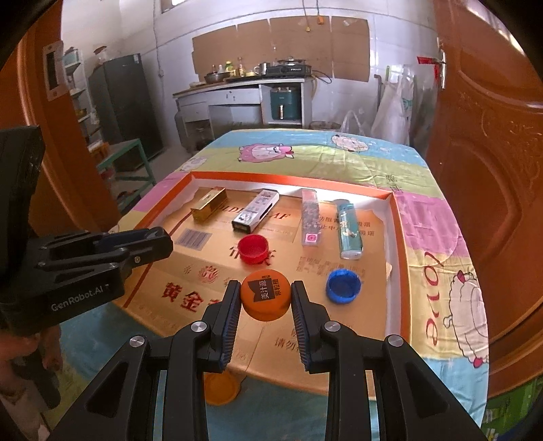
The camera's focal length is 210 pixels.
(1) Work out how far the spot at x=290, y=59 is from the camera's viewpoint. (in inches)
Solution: 46.4 inches
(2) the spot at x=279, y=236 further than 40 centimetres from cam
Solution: no
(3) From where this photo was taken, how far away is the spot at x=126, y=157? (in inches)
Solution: 78.4 inches
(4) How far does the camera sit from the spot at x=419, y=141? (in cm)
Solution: 105.9 centimetres
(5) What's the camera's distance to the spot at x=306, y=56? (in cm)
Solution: 136.6 centimetres
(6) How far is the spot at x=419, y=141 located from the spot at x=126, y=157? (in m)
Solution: 2.920 metres
